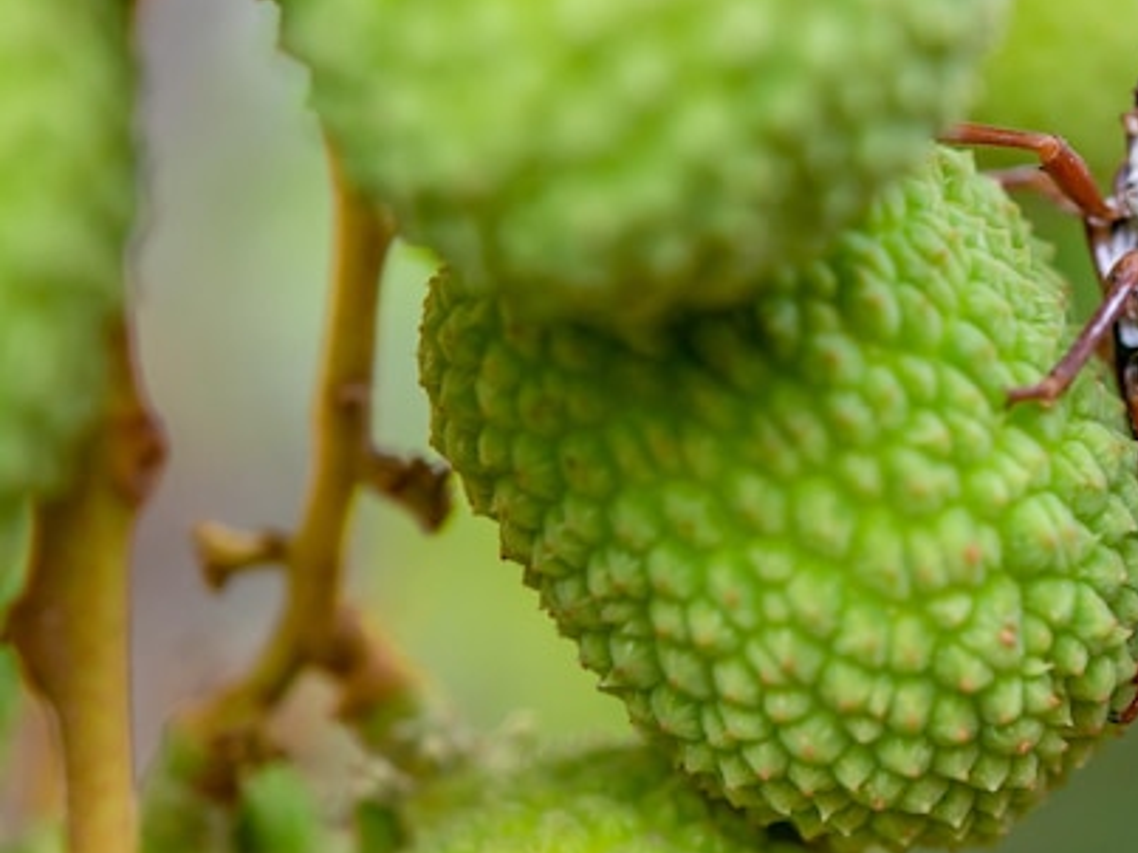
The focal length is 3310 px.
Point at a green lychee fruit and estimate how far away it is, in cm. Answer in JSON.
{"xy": [828, 518], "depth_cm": 9.9}
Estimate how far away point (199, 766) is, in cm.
12.5
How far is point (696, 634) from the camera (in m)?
0.099
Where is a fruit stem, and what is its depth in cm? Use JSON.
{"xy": [317, 535], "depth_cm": 11.6}
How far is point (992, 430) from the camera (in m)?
0.102
